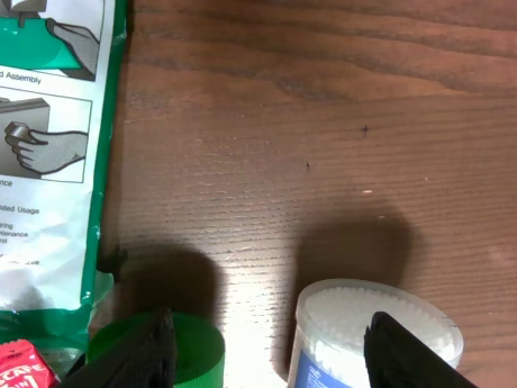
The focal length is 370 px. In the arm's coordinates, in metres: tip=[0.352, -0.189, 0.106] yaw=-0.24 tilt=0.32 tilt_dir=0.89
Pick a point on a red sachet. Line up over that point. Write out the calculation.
Red sachet: pixel (3, 370)
Spot straight below the gripper: (245, 227)
Offset right in the picture ≈ -0.111 m
Offset up in the picture ≈ -0.053 m
Picture right, in the arm's axes = (cos(yaw), sin(yaw)) = (cos(-0.24), sin(-0.24)) = (0.971, -0.238)
Picture up, in the arm's axes = (-sin(yaw), cos(yaw)) = (0.238, 0.971)
Move = offset right * picture right + offset up * picture up = -0.111 * (0.971, -0.238) + (-0.053) * (0.238, 0.971) = (-0.120, -0.025) m
Target = tip + move = (0.352, -0.189) + (-0.120, -0.025) = (0.232, -0.214) m
Length of the move = sqrt((-0.120)^2 + (-0.025)^2) = 0.123 m
Lined up before the move (within 0.02 m)? 0.123 >= 0.02, so no
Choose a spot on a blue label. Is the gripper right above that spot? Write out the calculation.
Blue label: pixel (323, 382)
Spot straight below the gripper: (245, 227)
Offset right in the picture ≈ 0.030 m
Offset up in the picture ≈ -0.055 m
Picture right, in the arm's axes = (cos(yaw), sin(yaw)) = (cos(-0.24), sin(-0.24)) = (0.971, -0.238)
Picture up, in the arm's axes = (-sin(yaw), cos(yaw)) = (0.238, 0.971)
Move = offset right * picture right + offset up * picture up = 0.030 * (0.971, -0.238) + (-0.055) * (0.238, 0.971) = (0.016, -0.061) m
Target = tip + move = (0.352, -0.189) + (0.016, -0.061) = (0.368, -0.250) m
Length of the move = sqrt(0.016^2 + (-0.061)^2) = 0.063 m
Lined up (within 0.02 m)? 0.063 >= 0.02, so no
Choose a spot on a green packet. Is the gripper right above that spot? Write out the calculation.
Green packet: pixel (18, 57)
Spot straight below the gripper: (245, 227)
Offset right in the picture ≈ -0.101 m
Offset up in the picture ≈ 0.084 m
Picture right, in the arm's axes = (cos(yaw), sin(yaw)) = (cos(-0.24), sin(-0.24)) = (0.971, -0.238)
Picture up, in the arm's axes = (-sin(yaw), cos(yaw)) = (0.238, 0.971)
Move = offset right * picture right + offset up * picture up = -0.101 * (0.971, -0.238) + 0.084 * (0.238, 0.971) = (-0.078, 0.106) m
Target = tip + move = (0.352, -0.189) + (-0.078, 0.106) = (0.274, -0.083) m
Length of the move = sqrt((-0.078)^2 + 0.106^2) = 0.132 m
Lined up (within 0.02 m)? 0.132 >= 0.02, so no
